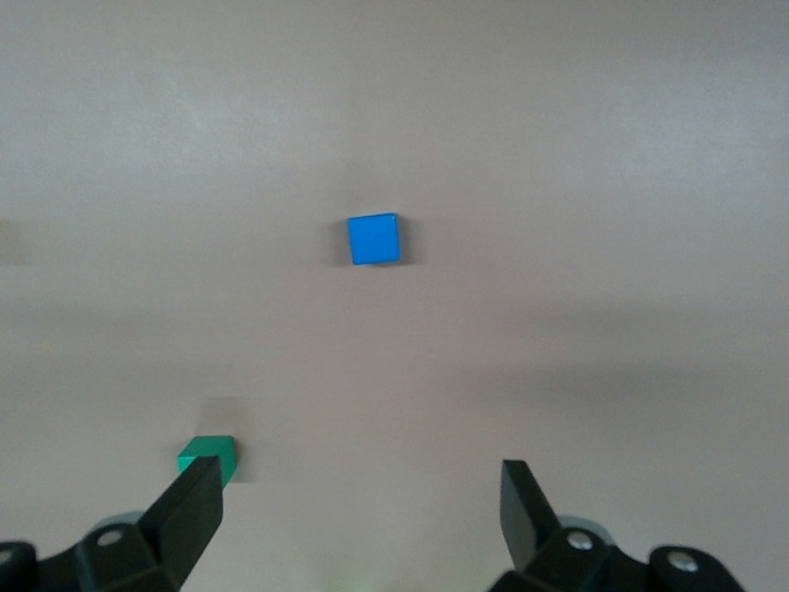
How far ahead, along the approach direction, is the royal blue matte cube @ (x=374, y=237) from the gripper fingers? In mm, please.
346

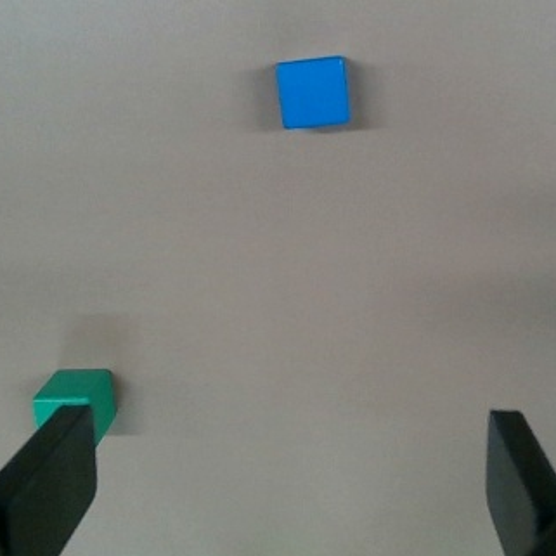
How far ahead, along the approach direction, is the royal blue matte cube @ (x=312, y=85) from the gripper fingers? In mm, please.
342

